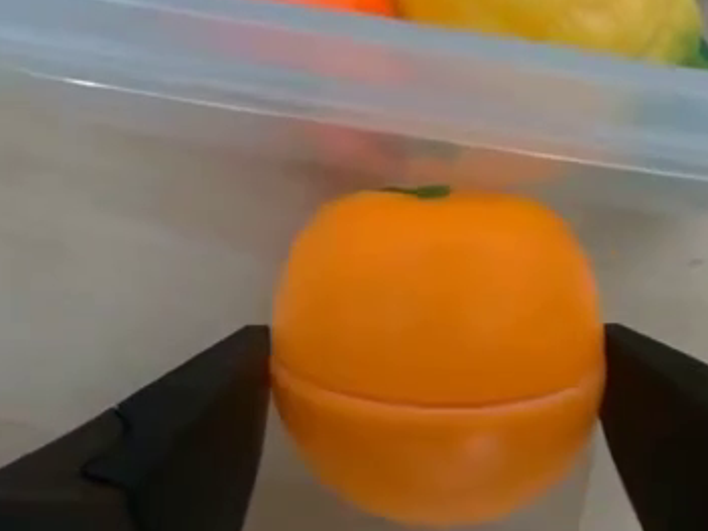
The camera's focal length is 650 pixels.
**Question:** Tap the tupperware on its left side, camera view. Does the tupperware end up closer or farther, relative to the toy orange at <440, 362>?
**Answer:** Closer.

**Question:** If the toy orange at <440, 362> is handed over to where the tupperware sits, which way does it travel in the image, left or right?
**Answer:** Left.

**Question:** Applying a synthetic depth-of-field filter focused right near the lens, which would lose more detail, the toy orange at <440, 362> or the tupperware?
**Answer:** The tupperware.

